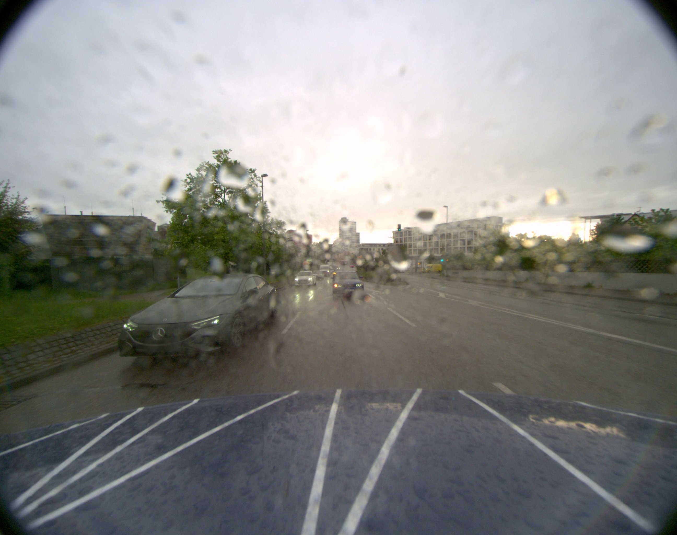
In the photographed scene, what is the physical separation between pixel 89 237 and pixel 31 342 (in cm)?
2427

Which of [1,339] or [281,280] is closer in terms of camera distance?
[1,339]

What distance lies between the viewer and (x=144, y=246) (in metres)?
23.9

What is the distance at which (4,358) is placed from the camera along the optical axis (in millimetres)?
3786

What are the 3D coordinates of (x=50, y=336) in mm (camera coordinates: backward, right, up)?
(-4647, -5664, -1287)

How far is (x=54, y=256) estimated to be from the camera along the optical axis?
68.4 feet

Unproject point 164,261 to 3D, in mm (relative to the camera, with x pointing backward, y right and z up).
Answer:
(-31796, -23493, 1198)

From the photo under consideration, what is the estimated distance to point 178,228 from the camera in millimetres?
24283

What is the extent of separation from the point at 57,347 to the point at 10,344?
56 centimetres

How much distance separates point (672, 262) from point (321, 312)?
1605 centimetres

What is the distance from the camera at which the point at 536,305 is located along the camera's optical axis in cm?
990

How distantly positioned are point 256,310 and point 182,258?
39570 millimetres

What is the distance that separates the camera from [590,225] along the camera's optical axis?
229 ft

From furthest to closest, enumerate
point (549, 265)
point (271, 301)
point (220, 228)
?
point (220, 228) > point (549, 265) > point (271, 301)

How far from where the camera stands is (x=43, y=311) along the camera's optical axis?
596 cm

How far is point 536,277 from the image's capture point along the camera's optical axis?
59.3 ft

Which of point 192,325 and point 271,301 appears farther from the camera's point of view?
point 271,301

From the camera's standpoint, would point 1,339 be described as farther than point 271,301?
No

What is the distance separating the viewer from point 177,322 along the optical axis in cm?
412

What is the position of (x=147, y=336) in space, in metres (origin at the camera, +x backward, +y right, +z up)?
(-3.98, -3.22, -1.10)

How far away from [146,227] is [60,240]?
245 inches

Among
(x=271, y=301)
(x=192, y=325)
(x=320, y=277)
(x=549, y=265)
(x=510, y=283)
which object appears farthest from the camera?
(x=320, y=277)

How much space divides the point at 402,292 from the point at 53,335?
558 inches
